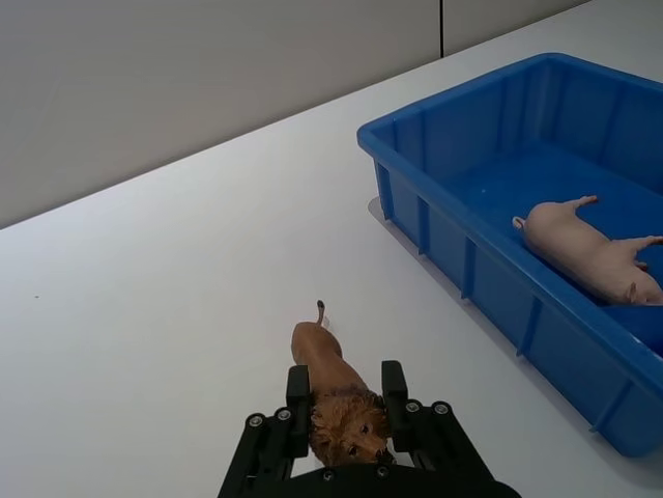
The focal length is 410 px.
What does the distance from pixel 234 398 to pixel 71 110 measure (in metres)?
0.330

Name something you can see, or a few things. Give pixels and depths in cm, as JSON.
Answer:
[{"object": "blue box", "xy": [456, 103], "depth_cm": 29.2}, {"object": "pink pig doll", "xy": [581, 250], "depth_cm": 22.0}, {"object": "brown lion doll", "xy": [325, 362], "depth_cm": 17.7}]

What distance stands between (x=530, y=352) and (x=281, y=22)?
0.395 meters

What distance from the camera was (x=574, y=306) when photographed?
15.0cm

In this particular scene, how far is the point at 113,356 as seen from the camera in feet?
0.833

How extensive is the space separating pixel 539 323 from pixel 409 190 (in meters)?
0.106

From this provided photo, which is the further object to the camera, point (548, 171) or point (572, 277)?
point (548, 171)

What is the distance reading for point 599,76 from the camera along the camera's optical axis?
280 mm

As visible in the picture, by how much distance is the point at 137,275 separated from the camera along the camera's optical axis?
0.302 meters

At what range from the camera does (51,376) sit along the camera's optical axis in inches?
9.83

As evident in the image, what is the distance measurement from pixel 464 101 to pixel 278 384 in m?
0.231

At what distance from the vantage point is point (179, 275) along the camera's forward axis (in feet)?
0.975

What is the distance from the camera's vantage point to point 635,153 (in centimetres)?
27.9

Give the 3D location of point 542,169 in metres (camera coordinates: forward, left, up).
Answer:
(0.318, -0.164, 0.057)

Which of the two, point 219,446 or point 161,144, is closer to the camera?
point 219,446

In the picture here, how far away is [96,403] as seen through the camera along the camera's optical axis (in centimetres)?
23.3

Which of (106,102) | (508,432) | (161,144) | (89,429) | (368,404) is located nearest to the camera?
(368,404)

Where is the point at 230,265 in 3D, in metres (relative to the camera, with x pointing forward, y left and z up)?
(0.299, 0.075, -0.016)
